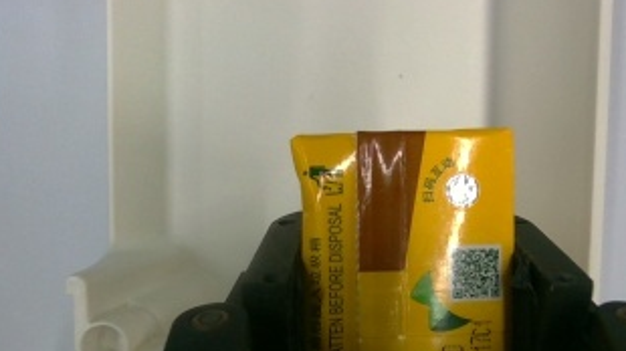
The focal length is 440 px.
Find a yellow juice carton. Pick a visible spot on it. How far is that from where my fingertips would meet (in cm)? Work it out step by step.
Where the fingertips would meet: at (407, 257), depth ≈ 11.2 cm
Yellow juice carton: at (406, 190), depth ≈ 7.9 cm
Ahead = object depth − fingertip depth = 7.9 − 11.2 = -3.3 cm
Right of the fingertips ≈ -0.3 cm
Down from the fingertips ≈ -1.4 cm
Total distance = √(ahead² + right² + down²) = √((-3.3)² + (-0.3)² + (-1.4)²) = 3.6 cm
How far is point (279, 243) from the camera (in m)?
0.09
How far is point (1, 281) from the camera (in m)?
0.23
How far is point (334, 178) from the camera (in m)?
0.08
